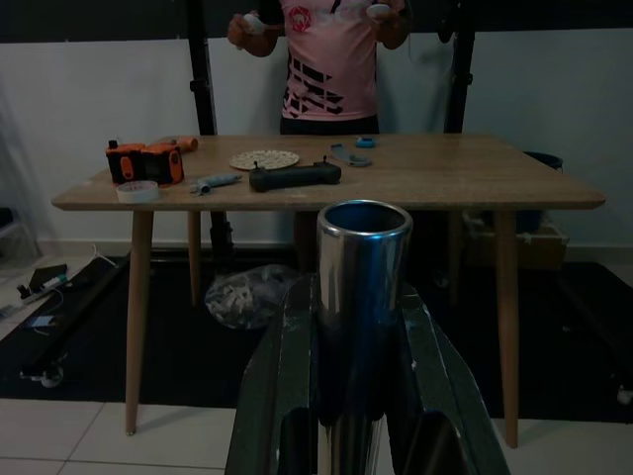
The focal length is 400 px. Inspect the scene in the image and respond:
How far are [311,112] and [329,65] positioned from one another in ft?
0.491

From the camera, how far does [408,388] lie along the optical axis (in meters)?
0.070

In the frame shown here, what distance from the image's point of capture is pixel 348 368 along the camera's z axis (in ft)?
0.261

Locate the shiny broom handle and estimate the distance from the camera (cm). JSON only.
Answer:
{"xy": [363, 328], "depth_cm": 7.5}

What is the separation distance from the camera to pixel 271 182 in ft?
2.674

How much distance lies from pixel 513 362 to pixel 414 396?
1038mm

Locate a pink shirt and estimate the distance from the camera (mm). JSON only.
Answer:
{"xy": [330, 60], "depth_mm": 1174}

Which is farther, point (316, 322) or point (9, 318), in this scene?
point (9, 318)

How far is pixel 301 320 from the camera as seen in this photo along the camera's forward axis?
0.077 m

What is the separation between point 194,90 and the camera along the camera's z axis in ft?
4.520

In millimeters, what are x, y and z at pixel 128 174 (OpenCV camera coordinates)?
(-406, -133, 850)

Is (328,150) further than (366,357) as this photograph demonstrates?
Yes

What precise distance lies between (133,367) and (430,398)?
110.7 centimetres

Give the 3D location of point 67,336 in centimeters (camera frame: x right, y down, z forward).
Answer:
(-79.4, 31.5, 126.0)

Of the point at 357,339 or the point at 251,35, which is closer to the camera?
the point at 357,339

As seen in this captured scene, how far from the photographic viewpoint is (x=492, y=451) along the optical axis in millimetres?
60

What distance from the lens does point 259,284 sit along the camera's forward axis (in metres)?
1.470

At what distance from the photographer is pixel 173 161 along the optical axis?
850mm

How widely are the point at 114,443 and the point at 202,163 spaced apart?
77.0 cm
